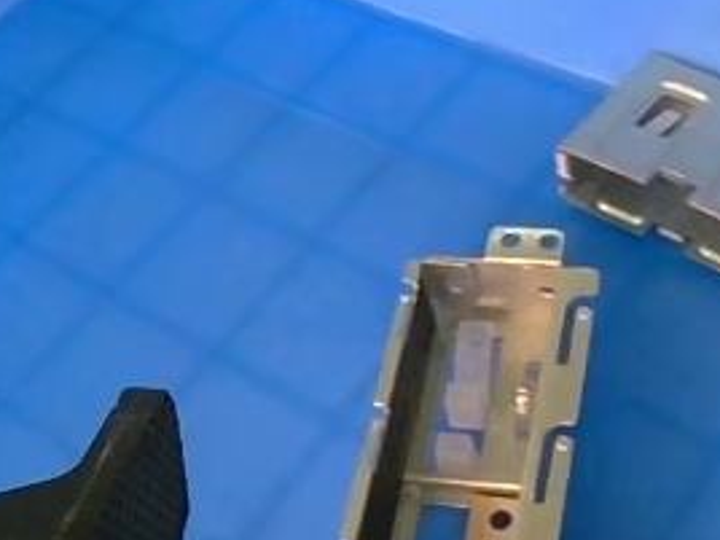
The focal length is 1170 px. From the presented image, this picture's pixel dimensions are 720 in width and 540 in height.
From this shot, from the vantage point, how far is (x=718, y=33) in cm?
22.9

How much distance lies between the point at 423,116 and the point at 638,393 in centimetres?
8.8

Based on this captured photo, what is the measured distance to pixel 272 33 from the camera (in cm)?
29.5

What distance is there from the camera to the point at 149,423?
0.476 ft

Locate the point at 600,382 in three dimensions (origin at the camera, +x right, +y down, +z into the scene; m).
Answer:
(0.045, 0.021, 0.215)

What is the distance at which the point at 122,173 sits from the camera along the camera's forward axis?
277 mm

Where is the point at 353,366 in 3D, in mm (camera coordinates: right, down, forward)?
(-1, 19, 232)

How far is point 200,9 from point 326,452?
135mm

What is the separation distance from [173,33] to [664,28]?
4.96 inches

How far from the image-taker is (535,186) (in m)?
0.25

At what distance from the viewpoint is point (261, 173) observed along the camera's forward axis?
0.879 feet

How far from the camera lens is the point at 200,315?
0.812ft

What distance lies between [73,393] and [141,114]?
7.6 centimetres

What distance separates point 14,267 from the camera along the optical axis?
26.7 cm

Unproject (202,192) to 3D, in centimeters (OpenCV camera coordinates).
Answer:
(-3.4, -1.7, 26.8)

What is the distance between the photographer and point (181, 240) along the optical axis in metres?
0.26
